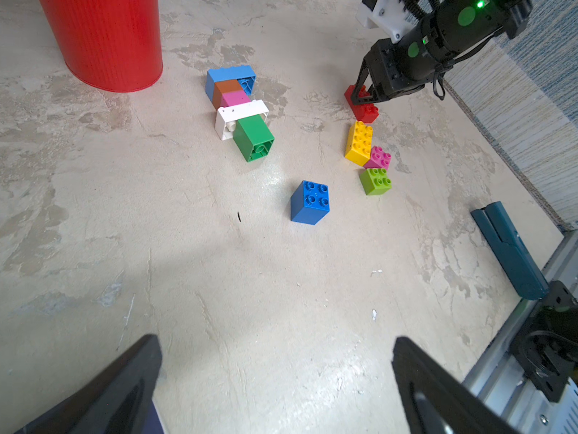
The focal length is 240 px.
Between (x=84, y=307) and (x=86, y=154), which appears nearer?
(x=84, y=307)

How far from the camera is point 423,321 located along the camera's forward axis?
0.31 meters

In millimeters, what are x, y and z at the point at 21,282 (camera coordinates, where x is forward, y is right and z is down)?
(185, -211, 48)

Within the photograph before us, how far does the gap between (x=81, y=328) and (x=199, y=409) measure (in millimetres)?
110

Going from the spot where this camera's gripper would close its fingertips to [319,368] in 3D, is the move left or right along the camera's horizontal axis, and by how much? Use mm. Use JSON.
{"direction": "right", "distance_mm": 32}

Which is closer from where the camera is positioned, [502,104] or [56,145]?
[56,145]

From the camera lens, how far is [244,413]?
204 mm

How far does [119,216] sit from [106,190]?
0.03 meters

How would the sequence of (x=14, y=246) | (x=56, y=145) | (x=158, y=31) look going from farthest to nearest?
(x=158, y=31), (x=56, y=145), (x=14, y=246)

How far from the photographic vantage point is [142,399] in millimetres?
83

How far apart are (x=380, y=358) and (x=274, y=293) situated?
0.13 metres

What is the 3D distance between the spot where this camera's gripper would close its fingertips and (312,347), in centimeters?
16.8

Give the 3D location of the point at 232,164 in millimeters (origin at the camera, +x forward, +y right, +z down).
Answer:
(295, -69, -61)

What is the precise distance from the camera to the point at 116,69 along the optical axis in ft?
0.85

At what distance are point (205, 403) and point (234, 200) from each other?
0.584 ft

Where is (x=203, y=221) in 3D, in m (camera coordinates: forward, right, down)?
(0.255, -0.091, 0.004)

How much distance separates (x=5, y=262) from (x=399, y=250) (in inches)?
16.05

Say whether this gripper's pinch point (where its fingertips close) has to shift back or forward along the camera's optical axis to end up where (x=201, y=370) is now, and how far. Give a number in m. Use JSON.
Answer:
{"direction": "forward", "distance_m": 0.109}

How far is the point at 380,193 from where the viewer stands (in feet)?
1.18

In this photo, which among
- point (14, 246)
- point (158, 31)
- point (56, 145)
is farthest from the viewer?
point (158, 31)

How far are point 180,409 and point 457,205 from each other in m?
0.47

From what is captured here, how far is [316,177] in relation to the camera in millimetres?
336

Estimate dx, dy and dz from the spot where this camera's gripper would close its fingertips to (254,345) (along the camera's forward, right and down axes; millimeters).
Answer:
(131, -29, 63)

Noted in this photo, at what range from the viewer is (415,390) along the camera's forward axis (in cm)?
8.5

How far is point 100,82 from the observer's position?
0.875 feet

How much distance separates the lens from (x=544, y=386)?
32.2 cm
